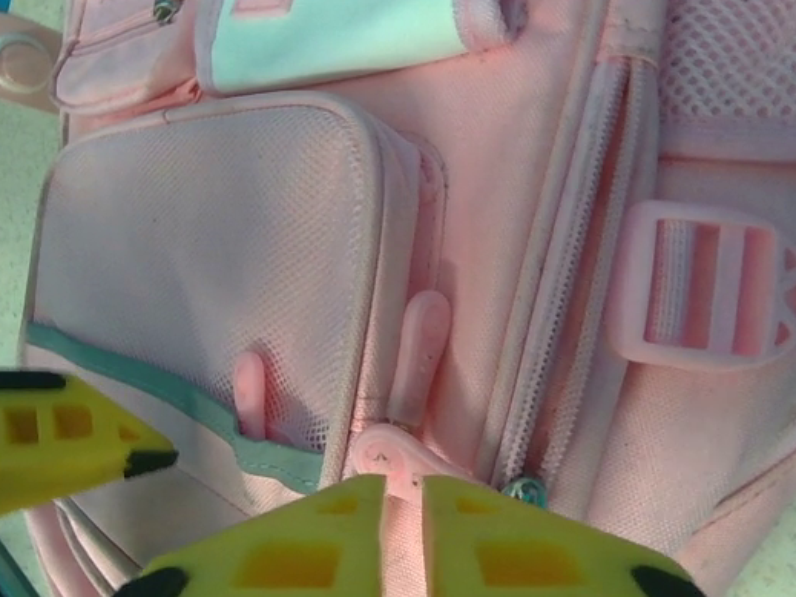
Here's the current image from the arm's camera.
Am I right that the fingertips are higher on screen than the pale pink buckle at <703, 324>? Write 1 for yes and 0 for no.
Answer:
0.
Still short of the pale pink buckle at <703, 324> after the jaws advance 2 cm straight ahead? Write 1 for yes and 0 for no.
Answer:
1
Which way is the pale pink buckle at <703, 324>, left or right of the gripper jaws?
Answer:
Easy: right.
